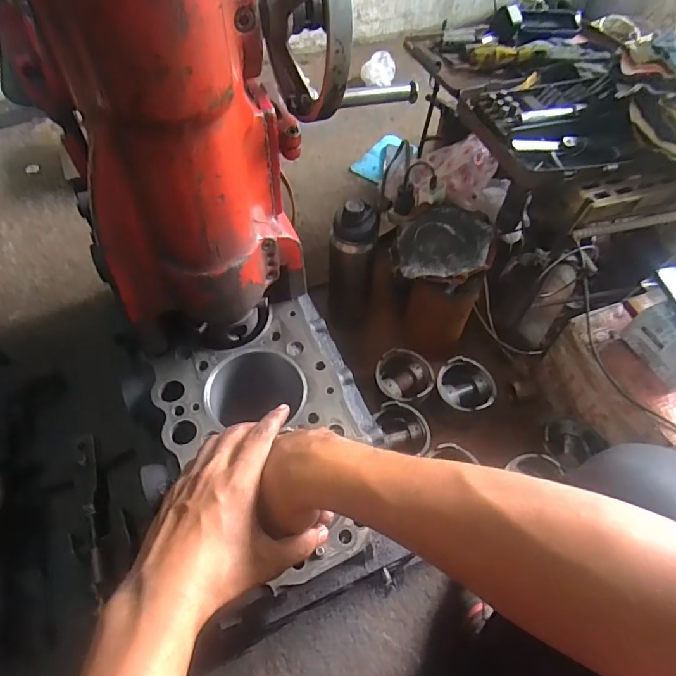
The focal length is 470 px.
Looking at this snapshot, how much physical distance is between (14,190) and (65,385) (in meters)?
0.565

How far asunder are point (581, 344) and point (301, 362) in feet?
1.500

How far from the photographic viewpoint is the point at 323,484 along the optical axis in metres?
0.298

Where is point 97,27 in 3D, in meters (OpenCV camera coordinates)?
(-0.122, -0.158, 0.239)

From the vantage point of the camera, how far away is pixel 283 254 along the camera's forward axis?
0.480m

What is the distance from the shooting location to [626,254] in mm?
1082

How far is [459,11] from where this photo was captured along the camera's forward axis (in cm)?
158.2

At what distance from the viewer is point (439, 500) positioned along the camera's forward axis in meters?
0.262

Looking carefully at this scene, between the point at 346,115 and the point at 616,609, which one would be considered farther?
the point at 346,115

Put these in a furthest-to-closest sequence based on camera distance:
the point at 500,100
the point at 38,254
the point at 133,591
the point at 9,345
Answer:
the point at 38,254 > the point at 9,345 > the point at 500,100 > the point at 133,591

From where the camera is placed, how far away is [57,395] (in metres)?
0.786

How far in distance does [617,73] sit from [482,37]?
10.19 inches

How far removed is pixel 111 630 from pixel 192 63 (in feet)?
1.061

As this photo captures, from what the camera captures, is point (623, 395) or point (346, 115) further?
point (346, 115)

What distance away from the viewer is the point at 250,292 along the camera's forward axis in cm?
43.9

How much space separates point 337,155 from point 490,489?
107.3 cm

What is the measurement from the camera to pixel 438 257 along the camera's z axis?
0.718 meters

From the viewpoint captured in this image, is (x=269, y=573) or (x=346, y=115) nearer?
(x=269, y=573)

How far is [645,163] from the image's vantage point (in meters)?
0.638

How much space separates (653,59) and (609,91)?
0.084m

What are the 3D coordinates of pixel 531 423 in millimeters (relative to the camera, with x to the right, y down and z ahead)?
(333, 147, 807)

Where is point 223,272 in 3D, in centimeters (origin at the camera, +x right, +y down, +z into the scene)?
(-9.7, -5.6, 39.7)

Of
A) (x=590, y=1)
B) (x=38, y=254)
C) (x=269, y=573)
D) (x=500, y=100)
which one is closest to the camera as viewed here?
(x=269, y=573)
